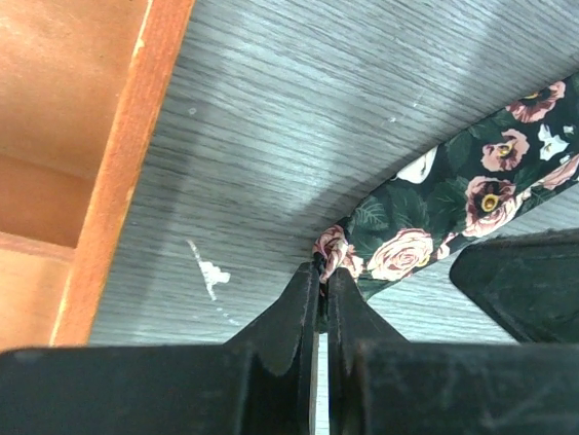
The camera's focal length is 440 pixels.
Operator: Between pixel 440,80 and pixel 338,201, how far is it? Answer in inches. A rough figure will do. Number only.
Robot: 2
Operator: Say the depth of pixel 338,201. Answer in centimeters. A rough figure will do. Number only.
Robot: 15
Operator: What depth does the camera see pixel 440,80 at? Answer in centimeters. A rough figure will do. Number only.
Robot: 15
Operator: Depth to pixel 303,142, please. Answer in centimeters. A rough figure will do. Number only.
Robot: 14
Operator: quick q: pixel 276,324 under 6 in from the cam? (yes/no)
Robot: Yes
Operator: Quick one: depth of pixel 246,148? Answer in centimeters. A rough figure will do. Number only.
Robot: 14
